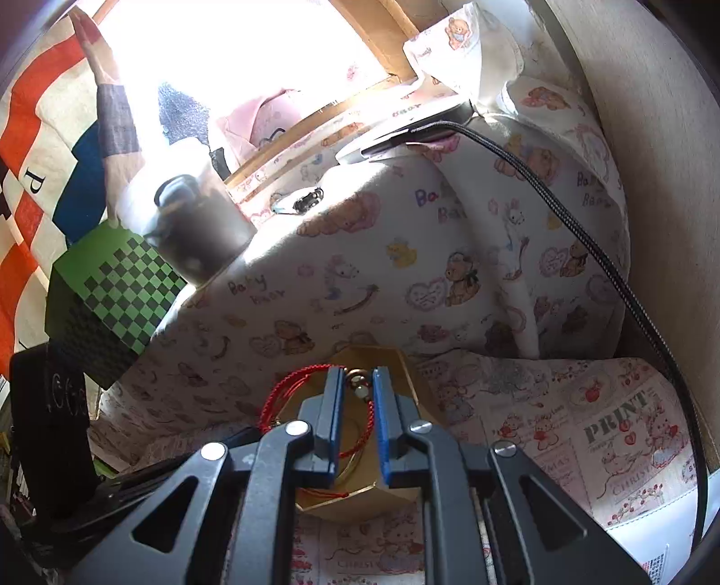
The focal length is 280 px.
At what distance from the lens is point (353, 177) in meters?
0.146

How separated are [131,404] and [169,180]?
14.19 inches

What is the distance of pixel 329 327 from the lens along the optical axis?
0.200 m

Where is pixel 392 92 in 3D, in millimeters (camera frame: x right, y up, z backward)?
(33, 204, -208)

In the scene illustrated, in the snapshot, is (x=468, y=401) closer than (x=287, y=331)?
Yes

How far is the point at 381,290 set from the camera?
0.169 metres

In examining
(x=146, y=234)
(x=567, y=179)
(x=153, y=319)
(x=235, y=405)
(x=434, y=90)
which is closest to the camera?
(x=567, y=179)

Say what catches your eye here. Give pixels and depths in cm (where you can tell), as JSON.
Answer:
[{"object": "dark jar", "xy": [194, 230], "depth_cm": 17.2}, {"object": "box", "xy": [407, 374], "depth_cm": 15.2}, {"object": "black cable", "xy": [585, 234]}, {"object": "red cord bracelet", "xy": [288, 387]}]

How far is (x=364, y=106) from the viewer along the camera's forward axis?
0.213m

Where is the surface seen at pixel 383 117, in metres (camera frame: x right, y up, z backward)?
(0.022, 0.166, -0.205)

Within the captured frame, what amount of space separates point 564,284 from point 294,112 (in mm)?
338

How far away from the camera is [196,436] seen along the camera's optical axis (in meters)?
0.301

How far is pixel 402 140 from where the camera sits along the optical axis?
0.430 feet

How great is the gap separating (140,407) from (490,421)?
445 millimetres

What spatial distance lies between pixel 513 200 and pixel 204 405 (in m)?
0.357

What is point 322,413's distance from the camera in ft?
0.284

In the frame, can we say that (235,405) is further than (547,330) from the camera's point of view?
Yes

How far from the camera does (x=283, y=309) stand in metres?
0.184
